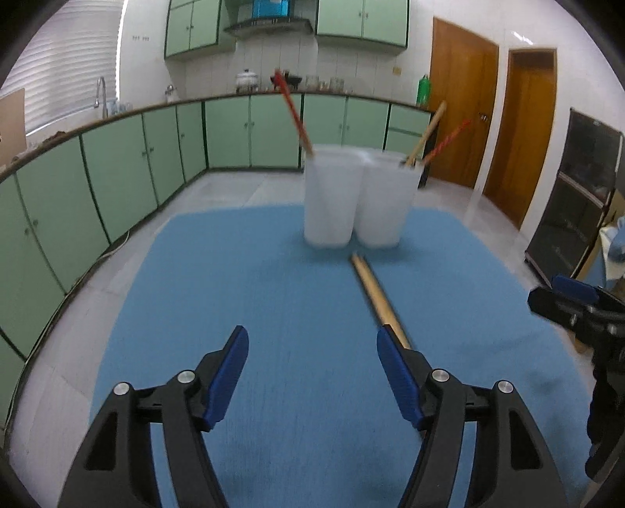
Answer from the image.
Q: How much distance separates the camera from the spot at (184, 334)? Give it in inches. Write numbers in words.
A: Eight inches.
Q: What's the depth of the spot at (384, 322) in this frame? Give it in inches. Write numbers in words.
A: Nine inches.
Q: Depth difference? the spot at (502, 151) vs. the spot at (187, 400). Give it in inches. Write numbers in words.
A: Seventy-one inches.
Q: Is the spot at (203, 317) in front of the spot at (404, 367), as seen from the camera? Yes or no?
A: No.
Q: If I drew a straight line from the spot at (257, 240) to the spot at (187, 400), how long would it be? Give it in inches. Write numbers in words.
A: Eleven inches.
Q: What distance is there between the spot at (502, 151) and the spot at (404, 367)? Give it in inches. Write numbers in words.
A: One hundred twenty-two inches.
